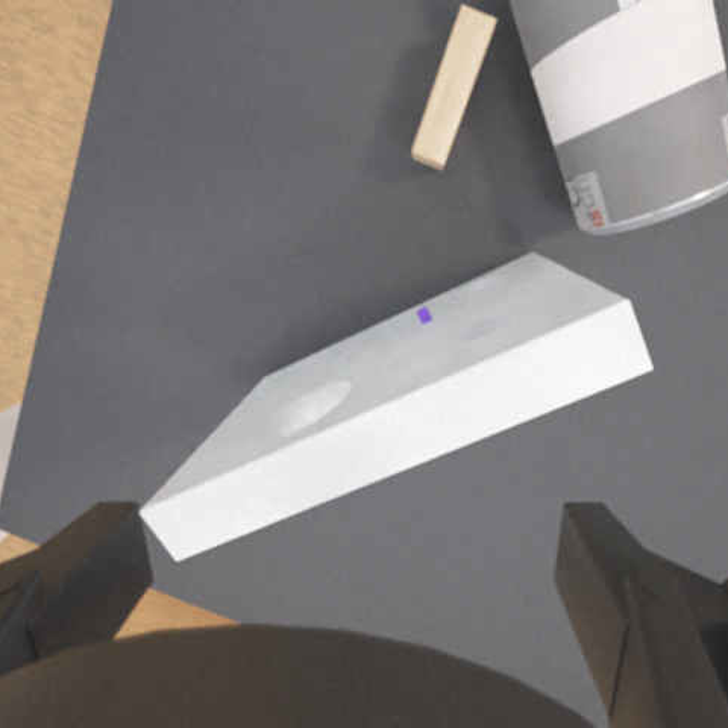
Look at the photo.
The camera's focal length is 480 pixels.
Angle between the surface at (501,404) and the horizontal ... 0 deg
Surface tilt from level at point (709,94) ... 26 deg
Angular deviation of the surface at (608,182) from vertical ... 43 deg
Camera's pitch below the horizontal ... 70 deg
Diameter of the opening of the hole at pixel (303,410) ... 4.1 cm
